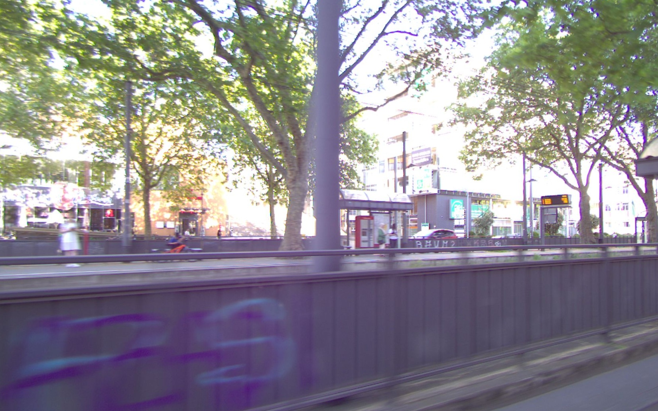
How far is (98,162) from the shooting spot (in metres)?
26.7

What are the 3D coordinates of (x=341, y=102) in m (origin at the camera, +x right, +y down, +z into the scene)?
(0.08, -0.66, 2.67)

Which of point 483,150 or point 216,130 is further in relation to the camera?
point 483,150

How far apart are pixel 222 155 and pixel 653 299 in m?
32.7

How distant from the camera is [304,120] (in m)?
2.63

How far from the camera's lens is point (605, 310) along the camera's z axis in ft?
13.2

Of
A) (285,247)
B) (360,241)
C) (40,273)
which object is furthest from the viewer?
(360,241)

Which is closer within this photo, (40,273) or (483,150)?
(40,273)

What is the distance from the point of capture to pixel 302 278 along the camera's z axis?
11.4 m

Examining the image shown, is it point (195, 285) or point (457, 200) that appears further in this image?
point (457, 200)

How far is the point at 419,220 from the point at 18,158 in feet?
152

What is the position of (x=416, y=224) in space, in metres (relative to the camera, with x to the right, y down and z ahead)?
(12.71, 2.61, 57.11)

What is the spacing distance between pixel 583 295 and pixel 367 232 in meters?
16.1

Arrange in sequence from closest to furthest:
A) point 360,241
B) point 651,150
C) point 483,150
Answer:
point 651,150 → point 360,241 → point 483,150

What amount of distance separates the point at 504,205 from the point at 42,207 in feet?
221

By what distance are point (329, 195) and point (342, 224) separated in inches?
8.3

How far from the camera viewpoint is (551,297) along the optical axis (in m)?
3.59

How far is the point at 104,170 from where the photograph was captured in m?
31.0

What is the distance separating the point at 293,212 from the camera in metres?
16.9

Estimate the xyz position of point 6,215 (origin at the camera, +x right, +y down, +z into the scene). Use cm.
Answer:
(-3904, 120, 4684)

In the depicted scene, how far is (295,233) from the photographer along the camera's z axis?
55.4 ft

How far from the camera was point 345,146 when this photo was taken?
2.59m

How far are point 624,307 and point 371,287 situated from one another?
20.1ft
